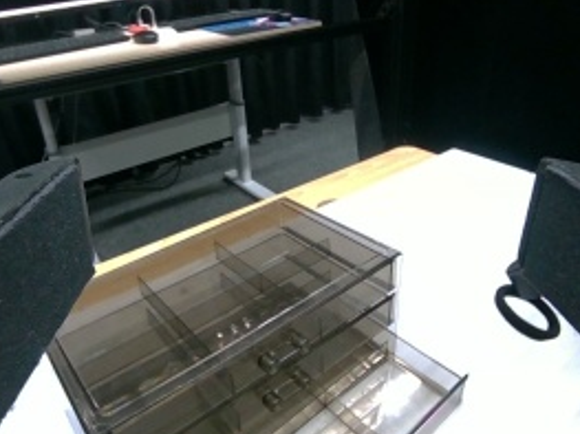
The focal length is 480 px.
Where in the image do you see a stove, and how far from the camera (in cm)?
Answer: No stove in view, so I can't say.
